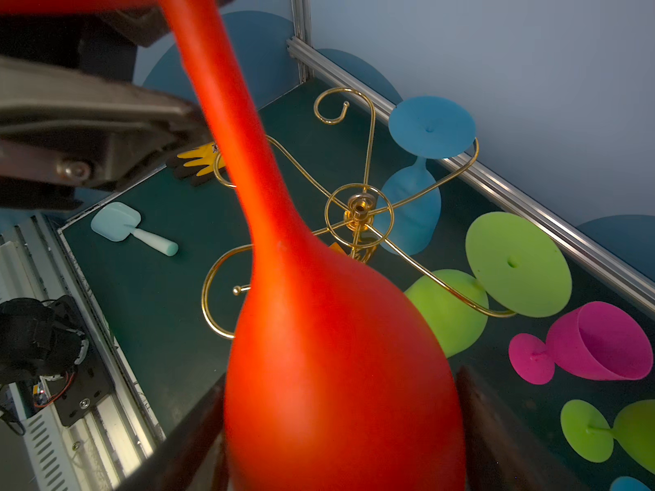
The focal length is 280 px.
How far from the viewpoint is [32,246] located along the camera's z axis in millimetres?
592

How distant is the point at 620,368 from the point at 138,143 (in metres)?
0.516

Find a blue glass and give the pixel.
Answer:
[409,213]

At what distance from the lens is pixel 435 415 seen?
71 millimetres

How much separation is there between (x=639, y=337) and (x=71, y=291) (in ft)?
2.930

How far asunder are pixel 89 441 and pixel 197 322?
7.87 inches

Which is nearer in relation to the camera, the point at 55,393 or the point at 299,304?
the point at 299,304

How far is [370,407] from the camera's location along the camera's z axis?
2.54 inches

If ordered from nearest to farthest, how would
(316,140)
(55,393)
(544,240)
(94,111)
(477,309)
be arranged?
(94,111) < (544,240) < (477,309) < (55,393) < (316,140)

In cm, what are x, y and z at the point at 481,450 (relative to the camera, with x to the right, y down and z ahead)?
(4.4, 5.4, 8.0)

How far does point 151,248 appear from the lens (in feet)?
1.903

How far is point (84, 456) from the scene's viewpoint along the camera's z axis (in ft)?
1.452

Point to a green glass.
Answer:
(518, 263)

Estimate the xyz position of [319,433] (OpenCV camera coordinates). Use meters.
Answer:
(-0.002, 0.039, 0.064)

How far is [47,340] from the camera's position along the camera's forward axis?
41.5 centimetres

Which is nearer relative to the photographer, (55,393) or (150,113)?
(150,113)

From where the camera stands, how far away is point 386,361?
0.068m

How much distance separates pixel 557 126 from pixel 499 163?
125mm

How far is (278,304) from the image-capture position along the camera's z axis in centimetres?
6.9
